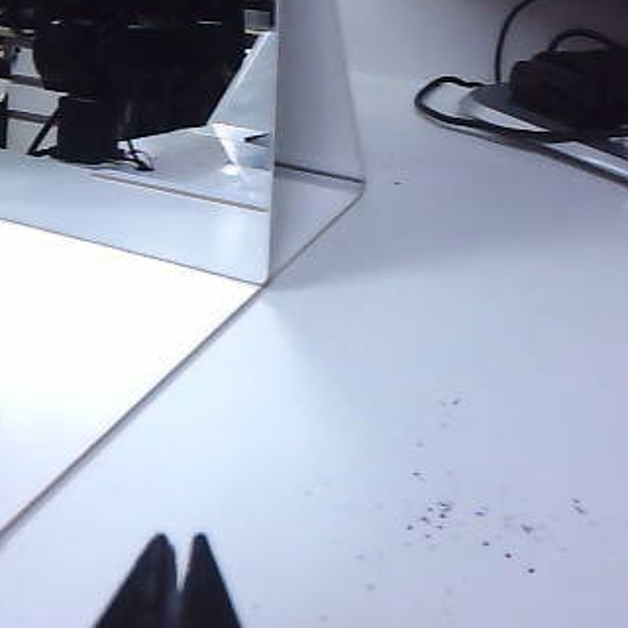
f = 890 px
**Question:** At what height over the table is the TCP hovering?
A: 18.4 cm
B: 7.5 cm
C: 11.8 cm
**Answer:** C

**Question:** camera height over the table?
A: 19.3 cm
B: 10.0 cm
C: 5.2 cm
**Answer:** A

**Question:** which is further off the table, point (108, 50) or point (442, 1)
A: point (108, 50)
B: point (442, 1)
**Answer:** A

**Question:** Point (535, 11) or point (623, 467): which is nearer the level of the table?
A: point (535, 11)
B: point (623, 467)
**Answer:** B

